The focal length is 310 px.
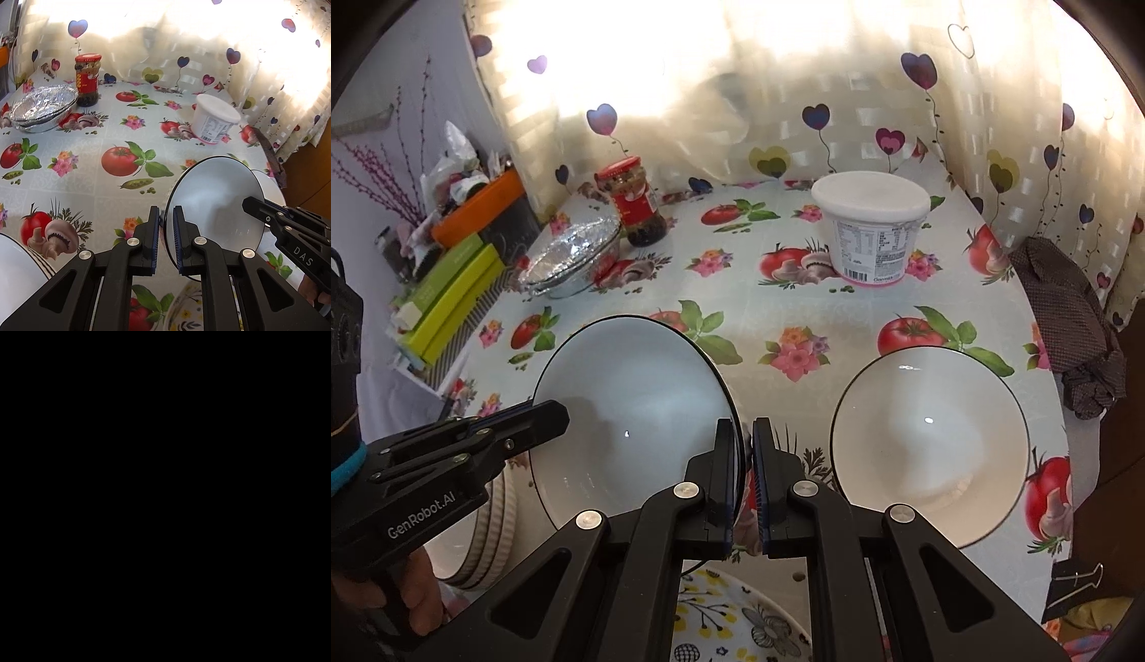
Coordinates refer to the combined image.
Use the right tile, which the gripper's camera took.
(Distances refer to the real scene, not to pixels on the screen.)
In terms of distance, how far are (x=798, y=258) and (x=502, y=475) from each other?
382 mm

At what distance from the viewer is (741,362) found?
0.27m

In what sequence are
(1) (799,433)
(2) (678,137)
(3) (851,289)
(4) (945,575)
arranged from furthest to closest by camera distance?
(2) (678,137), (3) (851,289), (1) (799,433), (4) (945,575)

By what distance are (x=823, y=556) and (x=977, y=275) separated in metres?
0.33

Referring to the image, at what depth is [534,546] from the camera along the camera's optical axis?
0.19 meters

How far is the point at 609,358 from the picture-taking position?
5.86 inches

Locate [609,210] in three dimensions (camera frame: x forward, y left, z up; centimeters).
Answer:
(59.0, 27.3, 29.4)

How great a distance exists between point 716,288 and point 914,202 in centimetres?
22.5

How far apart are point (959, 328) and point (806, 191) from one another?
13.58 inches

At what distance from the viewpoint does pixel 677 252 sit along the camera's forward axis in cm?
41.6

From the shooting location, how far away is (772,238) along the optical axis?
1.271 feet

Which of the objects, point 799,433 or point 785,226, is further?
point 785,226

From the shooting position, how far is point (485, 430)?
0.10 meters

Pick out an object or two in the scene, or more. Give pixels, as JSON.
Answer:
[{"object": "flower-patterned plate", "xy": [733, 621]}]

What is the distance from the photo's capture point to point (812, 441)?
8.27 inches

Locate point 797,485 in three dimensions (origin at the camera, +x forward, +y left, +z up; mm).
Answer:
(78, -16, -37)

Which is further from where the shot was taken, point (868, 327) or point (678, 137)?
point (678, 137)

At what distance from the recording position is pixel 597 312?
36.8 cm
